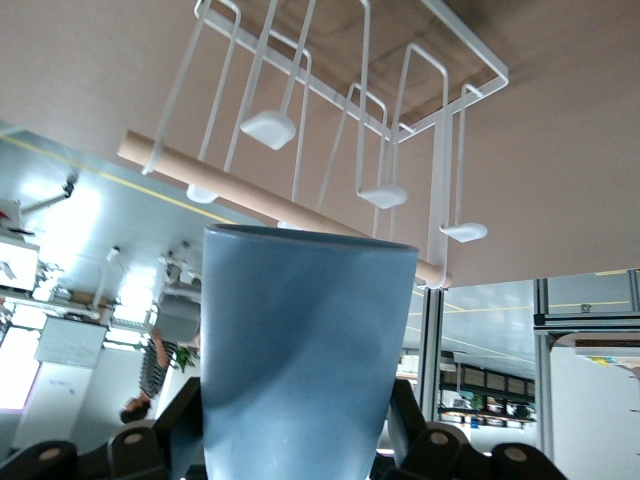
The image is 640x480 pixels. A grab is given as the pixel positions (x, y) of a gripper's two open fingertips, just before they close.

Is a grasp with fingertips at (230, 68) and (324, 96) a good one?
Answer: Yes

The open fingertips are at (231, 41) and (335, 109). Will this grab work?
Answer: Yes

